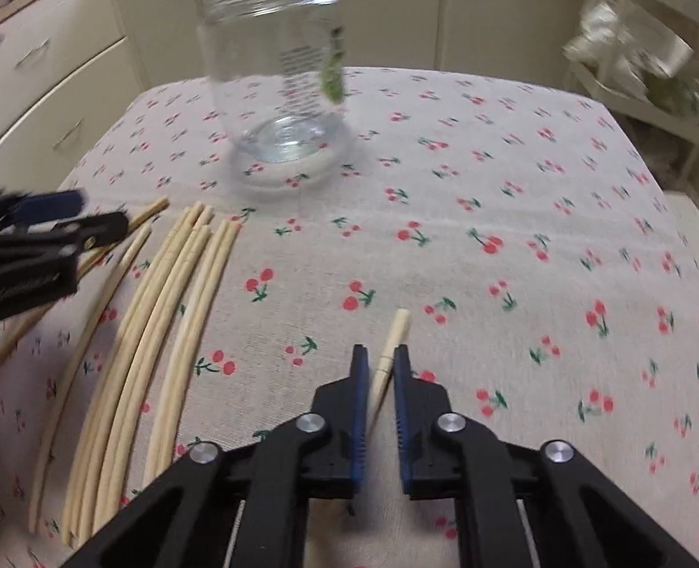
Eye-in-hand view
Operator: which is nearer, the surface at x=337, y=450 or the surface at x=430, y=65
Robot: the surface at x=337, y=450
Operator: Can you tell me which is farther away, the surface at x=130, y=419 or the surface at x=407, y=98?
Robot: the surface at x=407, y=98
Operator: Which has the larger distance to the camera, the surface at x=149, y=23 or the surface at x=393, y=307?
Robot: the surface at x=149, y=23
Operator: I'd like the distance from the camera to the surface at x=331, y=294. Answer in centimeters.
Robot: 15.0 cm
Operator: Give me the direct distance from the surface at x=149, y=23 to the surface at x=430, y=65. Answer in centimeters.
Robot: 99.8 cm
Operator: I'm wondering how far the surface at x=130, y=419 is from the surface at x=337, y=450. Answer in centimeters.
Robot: 10.6 cm
